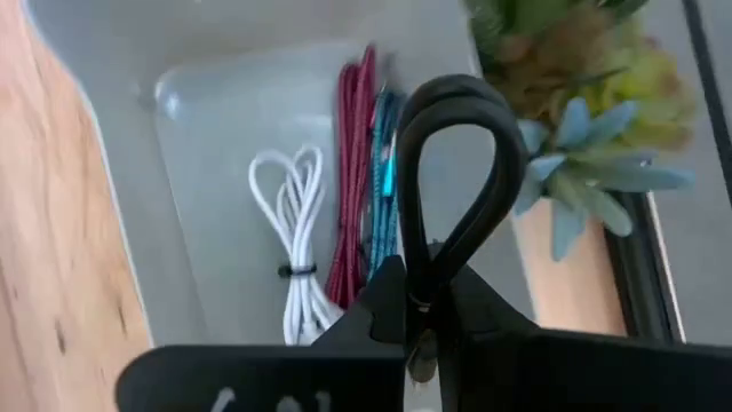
The depth of the small green potted plant at x=572, y=103 is 5 inches.
The small green potted plant at x=572, y=103 and the spot at pixel x=315, y=54 sit about 5 inches from each other.
The spot at pixel x=313, y=332 and the spot at pixel x=315, y=54 differ in depth, and the closer of them is the spot at pixel x=313, y=332.
A straight line from the spot at pixel x=651, y=173 to the spot at pixel x=588, y=68 would be 2 inches long.
Ranking the spot at pixel x=588, y=68 and the spot at pixel x=96, y=158 by depth, the farther comes out as the spot at pixel x=96, y=158.
Along the camera's viewing axis, the spot at pixel x=347, y=341 is 2 inches out.
